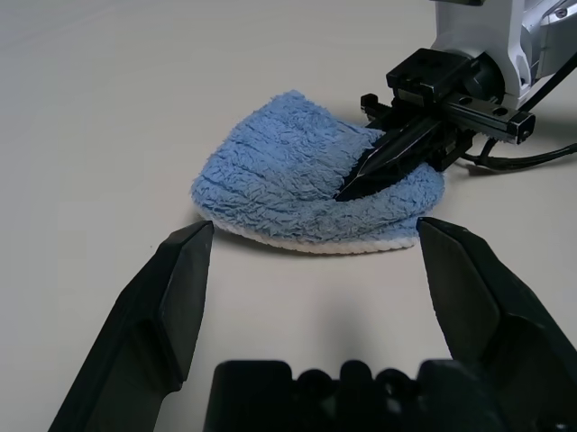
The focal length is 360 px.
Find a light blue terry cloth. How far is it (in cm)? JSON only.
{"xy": [269, 184], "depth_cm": 20.3}
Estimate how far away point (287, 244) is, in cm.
20.8
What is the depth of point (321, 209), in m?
0.206
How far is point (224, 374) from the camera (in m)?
0.062
